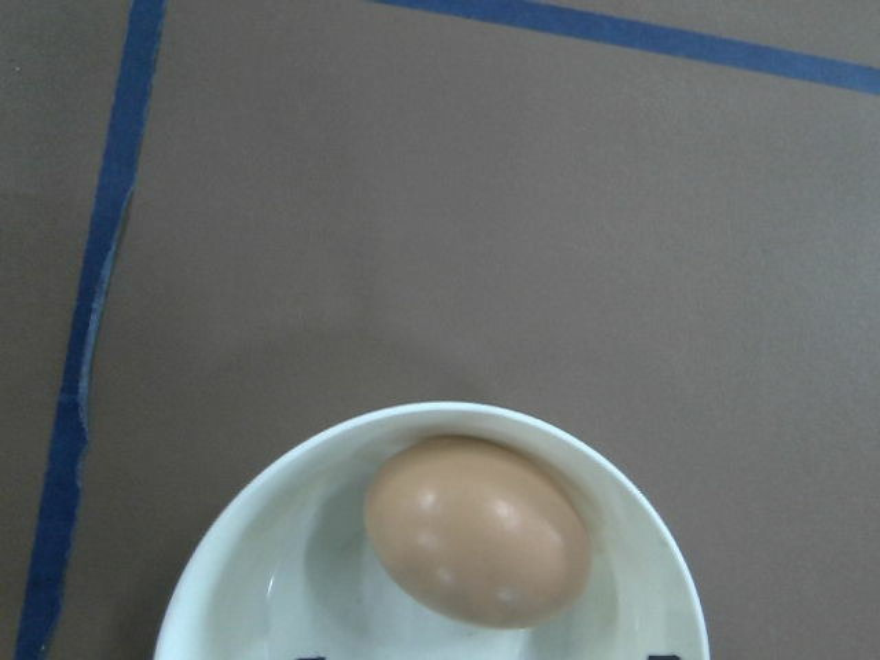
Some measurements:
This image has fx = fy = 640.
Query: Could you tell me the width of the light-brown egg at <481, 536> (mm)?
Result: Somewhere near 58 mm.
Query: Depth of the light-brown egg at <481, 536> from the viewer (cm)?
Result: It's about 14.9 cm away.
